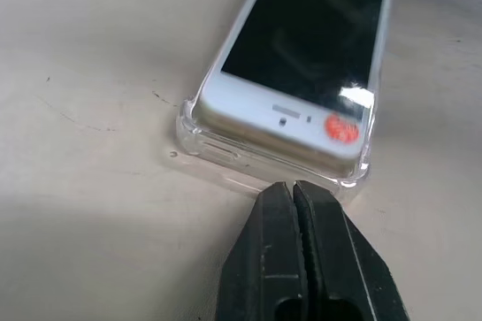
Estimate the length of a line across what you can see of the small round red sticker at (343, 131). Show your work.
Actual size ≈ 1.1 cm
Opposite edges: (325, 122), (357, 138)
Size in pixels = sqrt((357 - 325)^2 + (138 - 122)^2) = 36 px
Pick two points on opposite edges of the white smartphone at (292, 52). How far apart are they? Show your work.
Actual size ≈ 5.5 cm
Opposite edges: (225, 42), (380, 67)
Size in pixels = sqrt((380 - 225)^2 + (67 - 42)^2) = 157 px
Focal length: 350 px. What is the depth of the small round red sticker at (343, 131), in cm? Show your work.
Depth = focal length * actual size / size in pixels = 350 * 1.1 / 36 = 10.7 cm
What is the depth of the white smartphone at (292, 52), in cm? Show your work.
Depth = focal length * actual size / size in pixels = 350 * 5.5 / 157 = 12.3 cm
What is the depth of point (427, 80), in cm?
14.9
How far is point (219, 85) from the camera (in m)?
0.106
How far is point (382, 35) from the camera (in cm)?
13.4
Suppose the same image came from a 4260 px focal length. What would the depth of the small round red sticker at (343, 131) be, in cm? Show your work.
Depth = focal length * actual size / size in pixels = 4260 * 1.1 / 36 = 130.2 cm
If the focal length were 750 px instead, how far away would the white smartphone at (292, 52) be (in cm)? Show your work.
Depth = focal length * actual size / size in pixels = 750 * 5.5 / 157 = 26.3 cm
